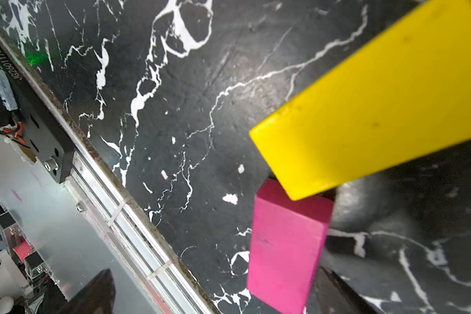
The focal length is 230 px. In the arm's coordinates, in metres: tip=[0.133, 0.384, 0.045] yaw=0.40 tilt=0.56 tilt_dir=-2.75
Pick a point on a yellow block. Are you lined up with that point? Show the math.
Yellow block: at (433, 86)
Going straight down, the gripper lands at: (255, 224)
Error right in the picture ≈ 0.045 m
Error up in the picture ≈ 0.076 m
Picture right, in the arm's axes = (cos(yaw), sin(yaw)) = (cos(0.40), sin(0.40)) = (0.921, 0.389)
Picture up, in the arm's axes = (-sin(yaw), cos(yaw)) = (-0.389, 0.921)
Move = error right * picture right + error up * picture up = 0.045 * (0.921, 0.389) + 0.076 * (-0.389, 0.921) = (0.012, 0.088) m
Target = tip + move = (0.133, 0.384) + (0.012, 0.088) = (0.145, 0.472) m
Length of the move = sqrt(0.012^2 + 0.088^2) = 0.089 m
Lined up (within 0.02 m)? 0.089 >= 0.02, so no
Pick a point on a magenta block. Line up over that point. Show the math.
Magenta block: at (290, 224)
Going straight down, the gripper lands at: (255, 224)
Error right in the picture ≈ 0.019 m
Error up in the picture ≈ 0.022 m
Picture right, in the arm's axes = (cos(yaw), sin(yaw)) = (cos(0.40), sin(0.40)) = (0.921, 0.389)
Picture up, in the arm's axes = (-sin(yaw), cos(yaw)) = (-0.389, 0.921)
Move = error right * picture right + error up * picture up = 0.019 * (0.921, 0.389) + 0.022 * (-0.389, 0.921) = (0.009, 0.028) m
Target = tip + move = (0.133, 0.384) + (0.009, 0.028) = (0.142, 0.412) m
Length of the move = sqrt(0.009^2 + 0.028^2) = 0.029 m
Lined up to begin with (within 0.02 m)? 0.029 >= 0.02, so no
